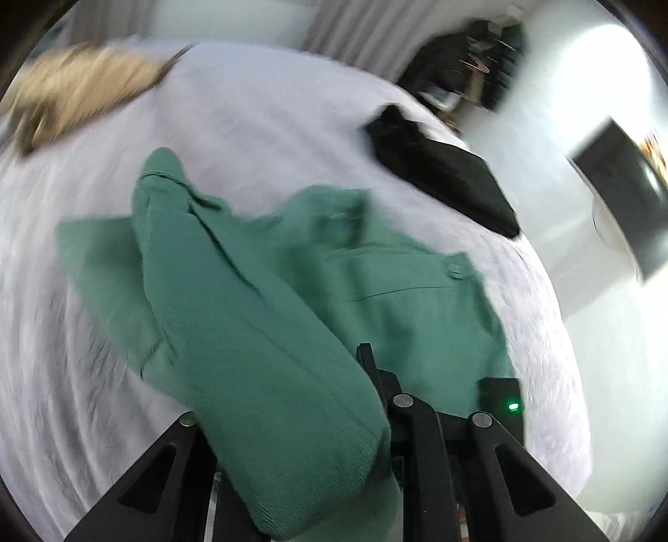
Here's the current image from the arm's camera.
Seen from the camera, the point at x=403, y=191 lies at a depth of 39.6cm.
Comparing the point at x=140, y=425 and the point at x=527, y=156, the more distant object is the point at x=527, y=156.
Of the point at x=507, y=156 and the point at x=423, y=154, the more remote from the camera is the point at x=507, y=156.
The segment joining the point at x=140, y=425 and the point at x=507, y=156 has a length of 220.9cm.
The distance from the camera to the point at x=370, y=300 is 24.7cm.
